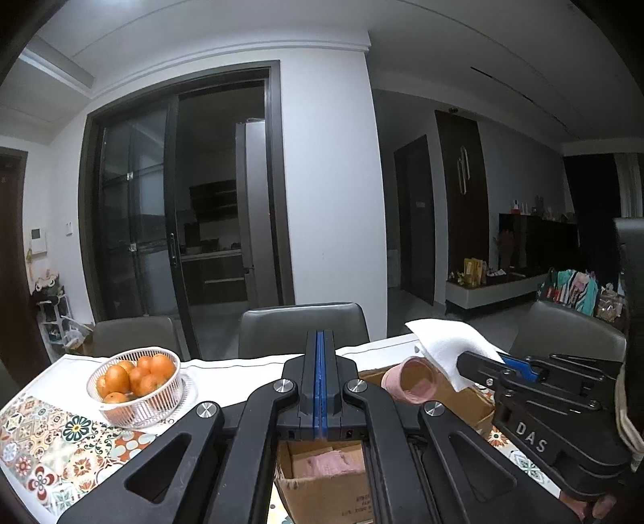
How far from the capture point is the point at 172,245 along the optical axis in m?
1.371

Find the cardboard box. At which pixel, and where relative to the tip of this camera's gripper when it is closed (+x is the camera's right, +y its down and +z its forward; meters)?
(322, 487), offset (0.003, 0.140, 0.017)

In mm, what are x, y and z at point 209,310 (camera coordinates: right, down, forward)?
(-1457, 487, 3045)

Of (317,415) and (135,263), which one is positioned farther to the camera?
(135,263)

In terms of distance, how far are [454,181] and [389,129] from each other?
1.413 m

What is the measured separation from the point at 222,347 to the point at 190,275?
158.5 cm

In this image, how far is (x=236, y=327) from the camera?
2498 mm

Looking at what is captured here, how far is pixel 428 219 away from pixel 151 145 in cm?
293.1

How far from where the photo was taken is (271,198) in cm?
139.8

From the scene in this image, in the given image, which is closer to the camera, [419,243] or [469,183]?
[469,183]

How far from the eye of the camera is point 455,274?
7.909ft

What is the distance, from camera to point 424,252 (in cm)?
297.1

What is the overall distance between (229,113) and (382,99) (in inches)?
68.39

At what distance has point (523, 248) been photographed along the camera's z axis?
240.3cm

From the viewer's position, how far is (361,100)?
1.298m

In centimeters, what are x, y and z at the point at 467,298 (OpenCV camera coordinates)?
(143.7, 23.3, 208.0)

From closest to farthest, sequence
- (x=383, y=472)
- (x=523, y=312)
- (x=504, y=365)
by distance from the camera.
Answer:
(x=383, y=472) < (x=504, y=365) < (x=523, y=312)

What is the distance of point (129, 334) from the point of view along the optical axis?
603 millimetres
